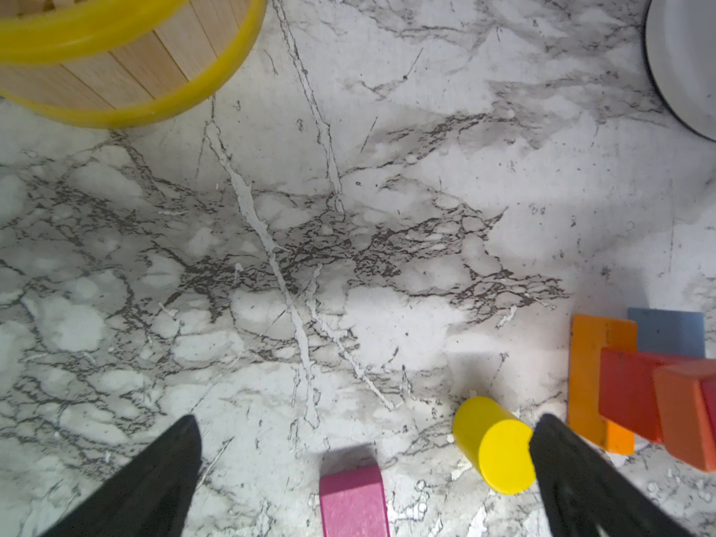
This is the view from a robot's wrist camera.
<question>If the yellow cylinder seen at x=492, y=437 must leave the photo by the nearest side, which way does it travel, left or right?
1. left
2. right</question>
<answer>2.</answer>
<question>Of the yellow cylinder seen at x=492, y=437 and the pink cube seen at x=351, y=491, how many sit further left in the photo than the pink cube seen at x=351, y=491: one or none?
1. one
2. none</question>
<answer>2.</answer>
<question>Which vertical line of a 3x3 composition grid lies closer to the yellow steamer basket seen at x=106, y=55: left or right?
1. left
2. right</question>
<answer>1.</answer>
